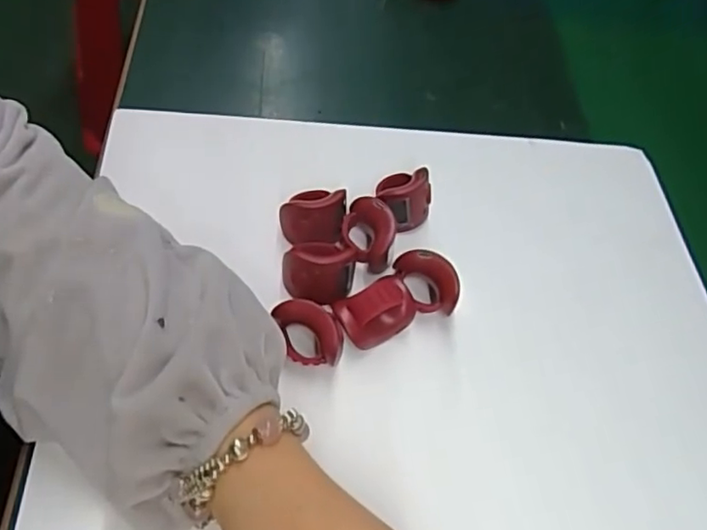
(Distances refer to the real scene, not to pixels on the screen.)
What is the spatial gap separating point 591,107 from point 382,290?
1.594 ft

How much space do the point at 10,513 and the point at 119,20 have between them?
2.930 feet

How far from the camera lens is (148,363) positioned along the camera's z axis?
235 mm

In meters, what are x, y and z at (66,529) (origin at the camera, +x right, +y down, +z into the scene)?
(-0.121, 0.111, 0.252)

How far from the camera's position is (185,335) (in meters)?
0.243

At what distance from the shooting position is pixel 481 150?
1.361 feet

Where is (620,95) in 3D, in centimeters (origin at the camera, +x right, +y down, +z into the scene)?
(28.9, -18.6, 66.8)

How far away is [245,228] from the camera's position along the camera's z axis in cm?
47.2

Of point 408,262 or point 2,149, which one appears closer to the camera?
point 2,149

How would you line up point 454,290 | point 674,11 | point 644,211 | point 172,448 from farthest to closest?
1. point 674,11
2. point 644,211
3. point 454,290
4. point 172,448

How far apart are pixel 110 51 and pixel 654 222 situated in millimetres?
942

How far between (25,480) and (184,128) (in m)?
0.233

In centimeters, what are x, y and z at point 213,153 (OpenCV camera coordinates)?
(-10.0, -8.0, 41.5)

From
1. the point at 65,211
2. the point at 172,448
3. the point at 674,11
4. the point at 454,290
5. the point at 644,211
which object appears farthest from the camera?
the point at 674,11

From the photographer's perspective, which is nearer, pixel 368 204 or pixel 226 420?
pixel 226 420

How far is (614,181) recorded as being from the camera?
0.415m

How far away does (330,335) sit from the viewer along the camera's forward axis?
11.86 inches

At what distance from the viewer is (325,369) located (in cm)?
31.6

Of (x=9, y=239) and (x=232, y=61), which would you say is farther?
(x=232, y=61)

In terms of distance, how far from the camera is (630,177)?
0.417 m

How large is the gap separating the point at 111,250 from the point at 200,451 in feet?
0.306

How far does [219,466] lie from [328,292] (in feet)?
0.383

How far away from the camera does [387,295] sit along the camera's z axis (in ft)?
1.009
